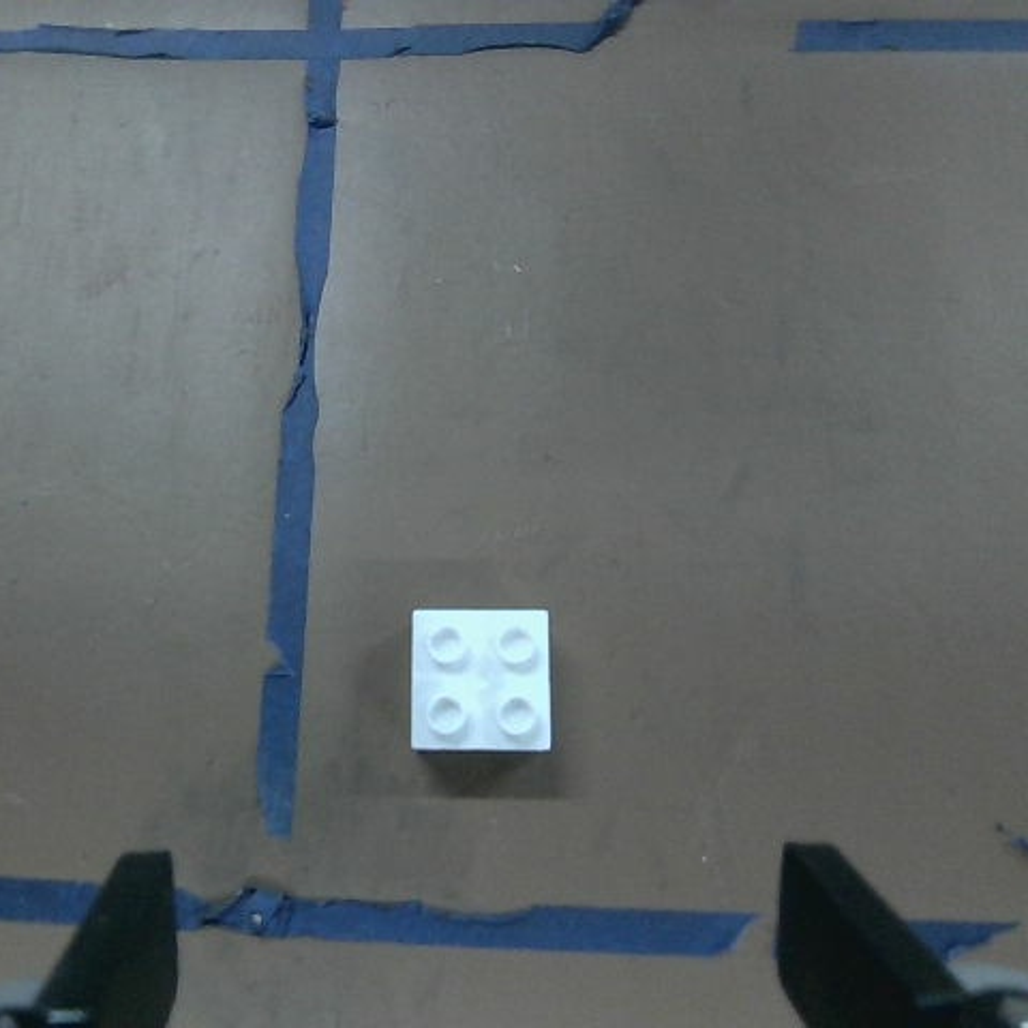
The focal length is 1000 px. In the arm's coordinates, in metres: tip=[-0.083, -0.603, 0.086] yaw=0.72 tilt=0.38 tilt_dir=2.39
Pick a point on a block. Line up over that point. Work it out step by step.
Block: pixel (482, 662)
Going straight down, the gripper lands at: (465, 843)
Gap right in the image ~ 0.005 m
Gap up in the image ~ 0.041 m
Image right, in the arm's axes = (cos(yaw), sin(yaw)) = (cos(0.72), sin(0.72)) = (0.752, 0.659)
Image up, in the arm's axes = (-sin(yaw), cos(yaw)) = (-0.659, 0.752)
Move = gap right * image right + gap up * image up = 0.005 * (0.752, 0.659) + 0.041 * (-0.659, 0.752) = (-0.023, 0.034) m
New position = tip + move = (-0.083, -0.603) + (-0.023, 0.034) = (-0.106, -0.569) m
Length of the move = sqrt((-0.023)**2 + 0.034**2) = 0.041 m
Lined up to begin with (within 0.02 m)? 0.041 >= 0.02, so no
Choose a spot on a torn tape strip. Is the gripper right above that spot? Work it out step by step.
Torn tape strip: pixel (819, 37)
Going straight down, the gripper lands at: (465, 843)
Gap right in the image ~ 0.107 m
Gap up in the image ~ 0.216 m
Image right, in the arm's axes = (cos(yaw), sin(yaw)) = (cos(0.72), sin(0.72)) = (0.752, 0.659)
Image up, in the arm's axes = (-sin(yaw), cos(yaw)) = (-0.659, 0.752)
Move = gap right * image right + gap up * image up = 0.107 * (0.752, 0.659) + 0.216 * (-0.659, 0.752) = (-0.062, 0.233) m
New position = tip + move = (-0.083, -0.603) + (-0.062, 0.233) = (-0.145, -0.370) m
Length of the move = sqrt((-0.062)**2 + 0.233**2) = 0.241 m
Lined up (within 0.02 m)? 0.241 >= 0.02, so no
